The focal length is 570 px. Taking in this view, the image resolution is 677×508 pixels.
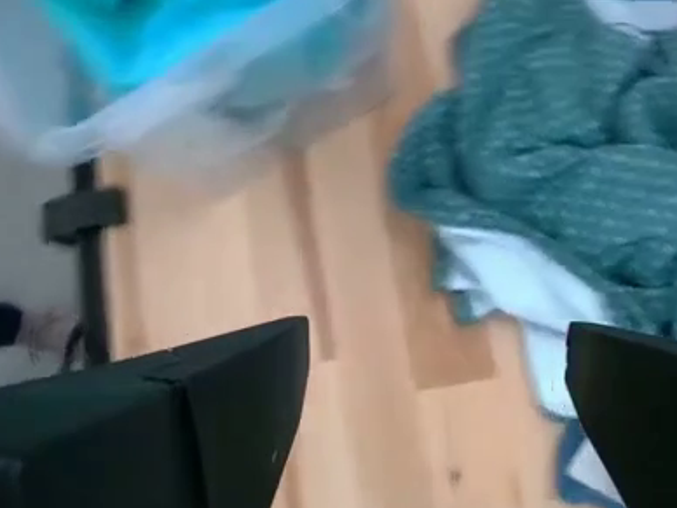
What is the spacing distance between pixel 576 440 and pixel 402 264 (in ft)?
0.448

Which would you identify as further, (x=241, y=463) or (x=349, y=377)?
(x=349, y=377)

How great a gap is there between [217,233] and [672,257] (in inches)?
10.32

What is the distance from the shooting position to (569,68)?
0.918 ft

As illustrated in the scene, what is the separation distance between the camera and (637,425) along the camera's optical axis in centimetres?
8.6

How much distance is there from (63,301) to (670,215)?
136.8cm

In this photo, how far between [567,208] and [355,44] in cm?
13.8

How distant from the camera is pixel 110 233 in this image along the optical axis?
0.389m

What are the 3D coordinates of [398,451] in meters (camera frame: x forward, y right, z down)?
(0.323, 0.035, 0.112)

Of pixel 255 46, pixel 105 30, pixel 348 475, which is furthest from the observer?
pixel 348 475

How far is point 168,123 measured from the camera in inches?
10.42

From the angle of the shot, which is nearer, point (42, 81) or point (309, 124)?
point (42, 81)

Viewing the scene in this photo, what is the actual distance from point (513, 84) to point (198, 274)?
0.222 m

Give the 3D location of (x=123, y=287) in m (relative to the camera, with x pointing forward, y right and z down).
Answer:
(0.379, -0.138, 0.021)

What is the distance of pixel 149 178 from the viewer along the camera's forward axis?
39.0 centimetres

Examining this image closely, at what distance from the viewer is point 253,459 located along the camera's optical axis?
0.275ft

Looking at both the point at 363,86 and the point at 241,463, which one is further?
the point at 363,86

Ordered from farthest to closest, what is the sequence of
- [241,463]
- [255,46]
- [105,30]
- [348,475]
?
[348,475] → [105,30] → [255,46] → [241,463]

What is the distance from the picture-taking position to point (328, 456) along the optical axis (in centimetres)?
33.1

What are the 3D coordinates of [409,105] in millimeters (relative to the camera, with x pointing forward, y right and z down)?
(358, 45, -94)

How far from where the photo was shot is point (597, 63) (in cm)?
28.1

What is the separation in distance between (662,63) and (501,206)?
112 millimetres

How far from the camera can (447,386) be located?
32.3 cm
